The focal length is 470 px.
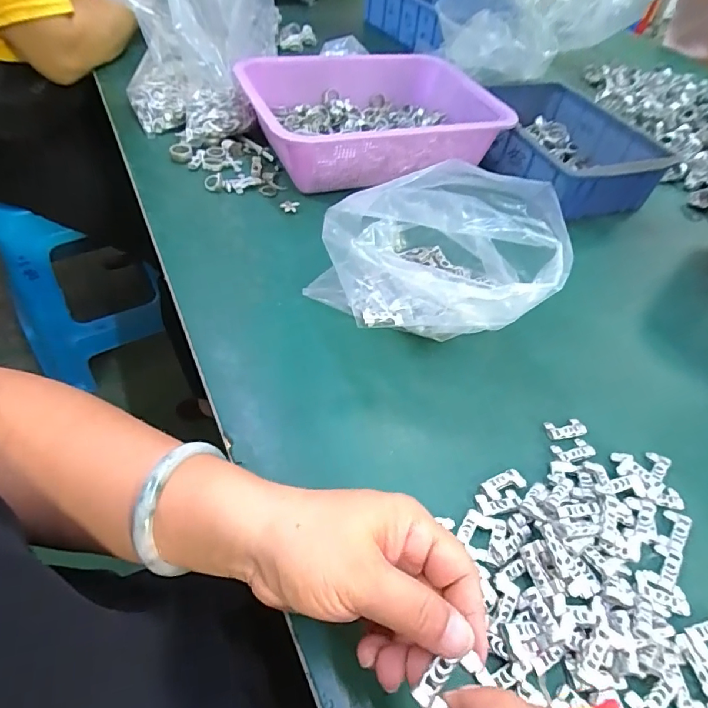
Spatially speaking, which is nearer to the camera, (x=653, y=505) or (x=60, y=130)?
(x=653, y=505)

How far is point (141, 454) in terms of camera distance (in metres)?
0.250

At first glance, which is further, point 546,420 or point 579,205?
point 579,205

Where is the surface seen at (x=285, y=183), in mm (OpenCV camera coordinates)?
(-82, -203, 555)

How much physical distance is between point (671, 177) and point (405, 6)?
2.047 ft

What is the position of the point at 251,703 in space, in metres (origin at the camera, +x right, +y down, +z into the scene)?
(-0.059, 0.202, 0.270)

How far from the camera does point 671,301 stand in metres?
0.484

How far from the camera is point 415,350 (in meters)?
0.410

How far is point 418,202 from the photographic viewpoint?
0.398 meters

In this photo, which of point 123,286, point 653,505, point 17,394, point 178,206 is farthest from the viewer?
point 123,286

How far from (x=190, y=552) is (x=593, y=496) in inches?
10.08

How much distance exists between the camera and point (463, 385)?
15.29 inches

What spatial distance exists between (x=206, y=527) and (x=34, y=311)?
39.59 inches

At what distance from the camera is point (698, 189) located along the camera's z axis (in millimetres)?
640

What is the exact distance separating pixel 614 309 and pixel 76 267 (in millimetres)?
1223

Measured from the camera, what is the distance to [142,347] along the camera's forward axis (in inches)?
44.46

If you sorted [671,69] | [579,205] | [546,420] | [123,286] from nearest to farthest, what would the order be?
[546,420] → [579,205] → [671,69] → [123,286]

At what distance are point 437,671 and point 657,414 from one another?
11.60 inches

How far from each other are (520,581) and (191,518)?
0.197 metres

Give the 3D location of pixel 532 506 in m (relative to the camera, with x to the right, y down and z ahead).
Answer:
(0.118, 0.101, 0.309)

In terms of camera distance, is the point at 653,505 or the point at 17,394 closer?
the point at 17,394

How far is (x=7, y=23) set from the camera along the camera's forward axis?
0.599 metres

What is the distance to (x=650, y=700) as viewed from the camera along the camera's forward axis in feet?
0.813
